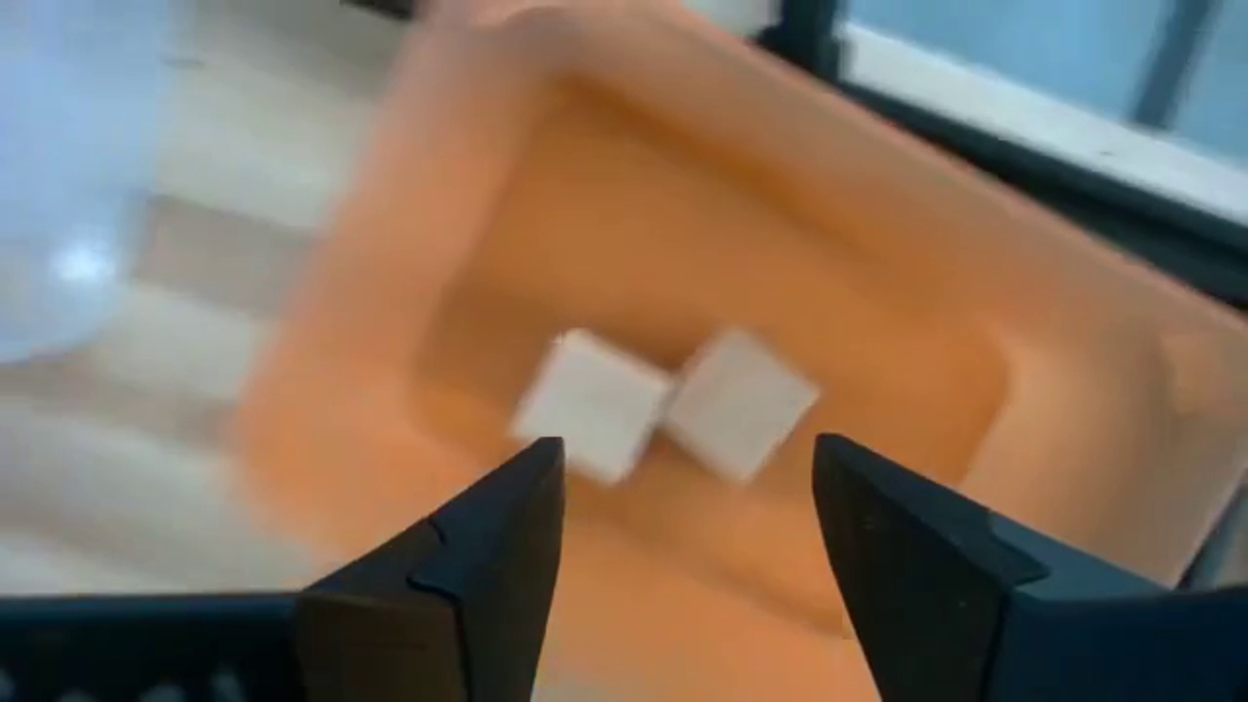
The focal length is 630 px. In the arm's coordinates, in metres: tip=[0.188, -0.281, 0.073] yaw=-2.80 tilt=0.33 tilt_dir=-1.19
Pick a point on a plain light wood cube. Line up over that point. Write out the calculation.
Plain light wood cube: at (595, 398)
Where the gripper would land: (676, 413)
Error right in the picture ≈ -0.021 m
Error up in the picture ≈ 0.003 m
Picture right, in the arm's axes = (cos(yaw), sin(yaw)) = (cos(-2.80), sin(-2.80)) = (-0.942, -0.335)
Picture up, in the arm's axes = (-sin(yaw), cos(yaw)) = (0.335, -0.942)
Move = error right × picture right + error up × picture up = -0.021 × (-0.942, -0.335) + 0.003 × (0.335, -0.942) = (0.021, 0.004) m
Goal = tip + move = (0.188, -0.281) + (0.021, 0.004) = (0.209, -0.277) m
Length of the move = √(0.021² + 0.004²) = 0.021 m
Lined up to begin with (within 0.02 m)? 0.021 ≥ 0.02, so no
